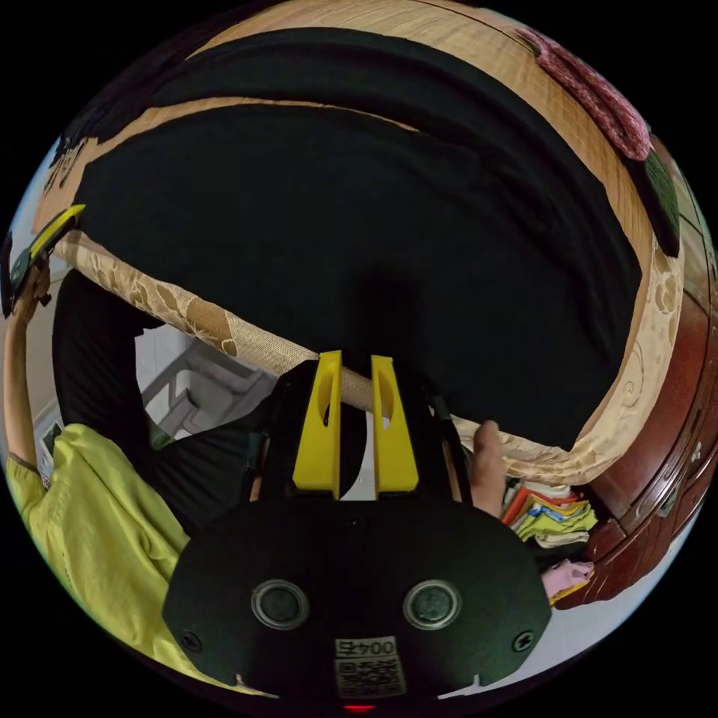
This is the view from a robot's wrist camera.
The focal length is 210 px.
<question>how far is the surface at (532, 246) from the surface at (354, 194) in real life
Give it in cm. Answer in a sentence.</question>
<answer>The actual distance between the surface at (354, 194) and the surface at (532, 246) is close to 18.8 centimetres.</answer>
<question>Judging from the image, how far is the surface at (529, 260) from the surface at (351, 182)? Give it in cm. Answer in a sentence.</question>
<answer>A straight line from the surface at (529, 260) to the surface at (351, 182) would be 19.3 centimetres long.</answer>
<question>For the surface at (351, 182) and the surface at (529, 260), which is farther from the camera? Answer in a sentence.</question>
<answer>Out of the surface at (351, 182) and the surface at (529, 260), the one further from the camera is the surface at (529, 260).</answer>
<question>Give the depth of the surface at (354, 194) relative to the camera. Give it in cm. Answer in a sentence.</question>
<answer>The distance from the camera to the surface at (354, 194) comes out to 14.0 centimetres.</answer>
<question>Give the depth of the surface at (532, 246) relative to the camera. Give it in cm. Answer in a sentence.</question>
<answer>The camera is separated from the surface at (532, 246) by 15.4 centimetres.</answer>
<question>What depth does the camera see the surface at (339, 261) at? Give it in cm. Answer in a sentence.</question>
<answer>The surface at (339, 261) has a depth from the camera of 16.3 centimetres.</answer>
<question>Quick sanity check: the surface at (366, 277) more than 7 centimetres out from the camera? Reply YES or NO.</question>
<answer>YES</answer>
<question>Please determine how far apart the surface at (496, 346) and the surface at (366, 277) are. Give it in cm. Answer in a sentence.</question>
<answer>The vector from the surface at (496, 346) to the surface at (366, 277) has a length of 15.8 centimetres.</answer>
